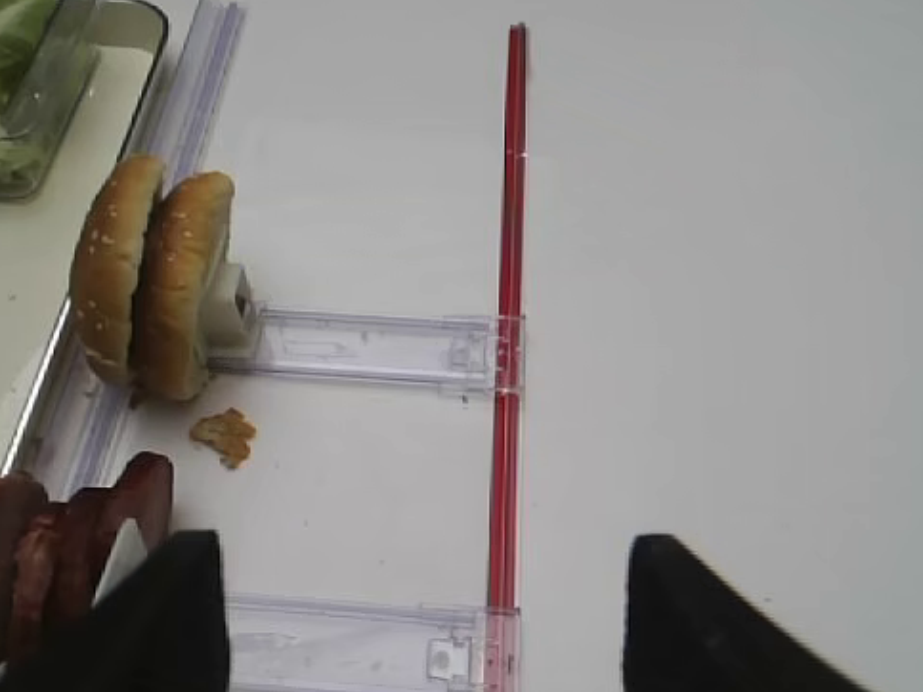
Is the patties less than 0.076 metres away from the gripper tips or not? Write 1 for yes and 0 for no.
0
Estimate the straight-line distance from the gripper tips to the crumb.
The gap is 0.220 metres.
